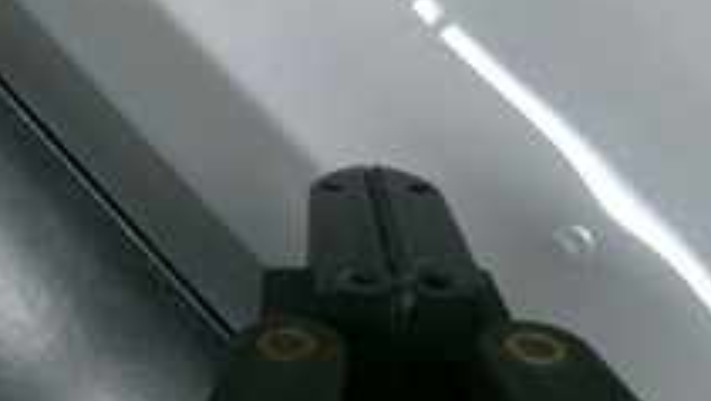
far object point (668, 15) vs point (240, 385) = point (668, 15)
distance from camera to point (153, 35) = 15 centimeters
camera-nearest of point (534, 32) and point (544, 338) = point (544, 338)
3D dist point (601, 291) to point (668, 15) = 6 centimeters
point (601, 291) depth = 15 centimeters
